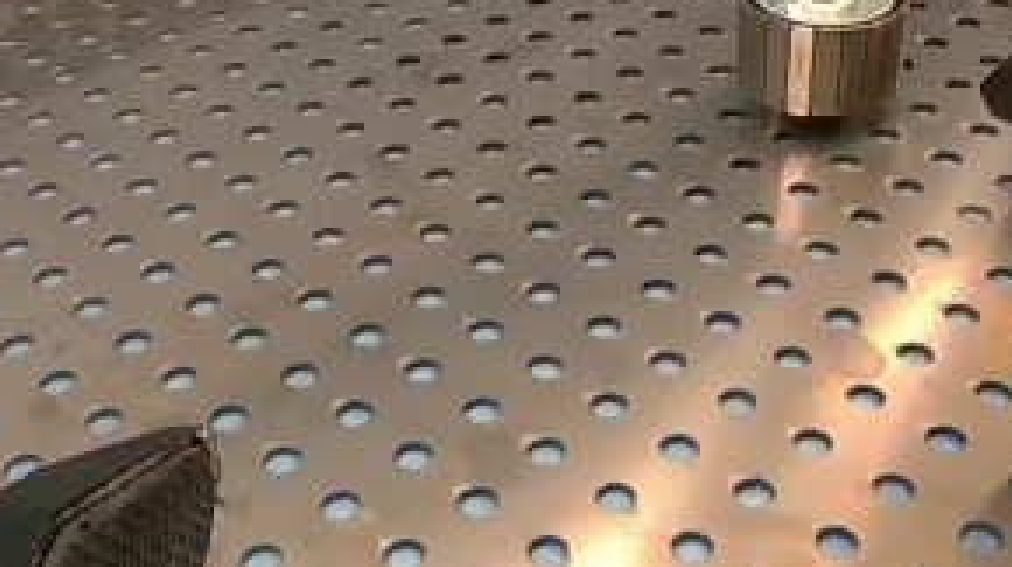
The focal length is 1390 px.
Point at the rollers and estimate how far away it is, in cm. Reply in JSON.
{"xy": [824, 40], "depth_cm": 28.9}
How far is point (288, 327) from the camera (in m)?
0.248
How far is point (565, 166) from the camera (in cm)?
29.2
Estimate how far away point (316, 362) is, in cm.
24.0
